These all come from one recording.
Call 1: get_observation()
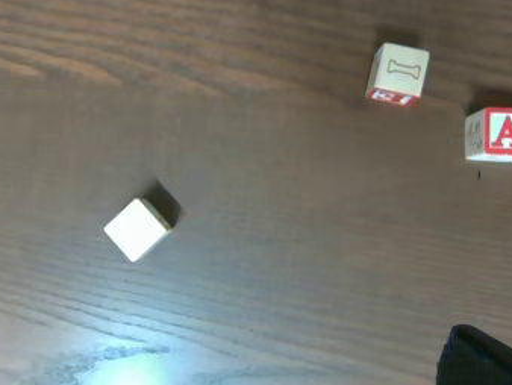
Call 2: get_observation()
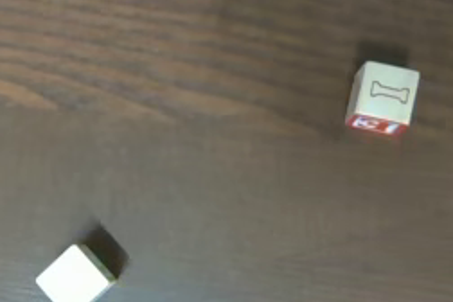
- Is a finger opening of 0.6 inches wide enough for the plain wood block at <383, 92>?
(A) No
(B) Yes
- A
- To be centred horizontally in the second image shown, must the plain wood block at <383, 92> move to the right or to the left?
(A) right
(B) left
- B
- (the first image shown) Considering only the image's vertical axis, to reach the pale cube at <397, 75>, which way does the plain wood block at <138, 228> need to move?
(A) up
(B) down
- A
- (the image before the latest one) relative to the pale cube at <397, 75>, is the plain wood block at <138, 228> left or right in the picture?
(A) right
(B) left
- B
